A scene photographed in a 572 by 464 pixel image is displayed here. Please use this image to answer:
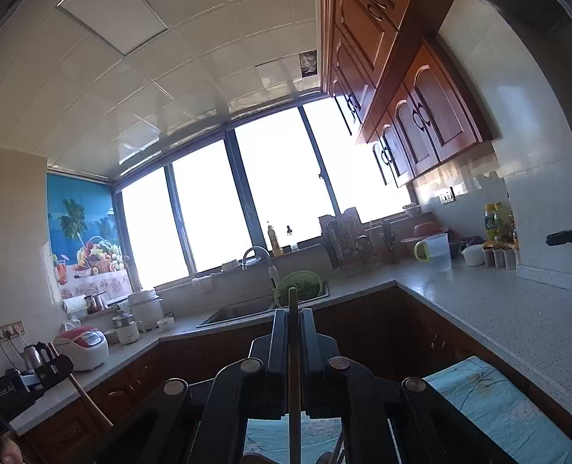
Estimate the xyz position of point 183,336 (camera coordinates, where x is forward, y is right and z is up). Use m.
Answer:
(1.274, -0.605, -0.603)

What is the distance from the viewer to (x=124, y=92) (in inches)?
44.36

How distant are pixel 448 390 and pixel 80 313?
1.995 metres

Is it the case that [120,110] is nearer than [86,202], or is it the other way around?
[120,110]

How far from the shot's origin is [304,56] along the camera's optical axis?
4.524 ft

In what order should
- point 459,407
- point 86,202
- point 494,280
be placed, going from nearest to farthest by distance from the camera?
point 459,407, point 494,280, point 86,202

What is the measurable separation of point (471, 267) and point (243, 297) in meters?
1.499

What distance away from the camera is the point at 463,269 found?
867 mm

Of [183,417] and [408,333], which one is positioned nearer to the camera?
[183,417]

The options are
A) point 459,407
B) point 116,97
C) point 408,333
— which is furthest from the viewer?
point 116,97

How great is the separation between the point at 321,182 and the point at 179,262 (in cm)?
141.0

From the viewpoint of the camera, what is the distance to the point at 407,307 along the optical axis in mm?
1021

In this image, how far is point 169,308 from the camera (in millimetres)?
1891

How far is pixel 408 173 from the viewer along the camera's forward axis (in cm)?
122.9

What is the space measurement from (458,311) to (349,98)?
134.9cm

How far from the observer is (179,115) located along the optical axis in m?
1.654

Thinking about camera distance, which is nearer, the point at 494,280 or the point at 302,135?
the point at 494,280

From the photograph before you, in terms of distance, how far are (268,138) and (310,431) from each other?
2.034m

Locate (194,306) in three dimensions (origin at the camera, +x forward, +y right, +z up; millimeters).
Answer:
(1845, -743, -594)

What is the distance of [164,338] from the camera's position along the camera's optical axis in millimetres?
1289

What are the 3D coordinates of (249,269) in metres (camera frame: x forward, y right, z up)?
(1.798, -0.267, -0.271)

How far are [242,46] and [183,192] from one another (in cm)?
137.8

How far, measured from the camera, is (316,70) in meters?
1.572
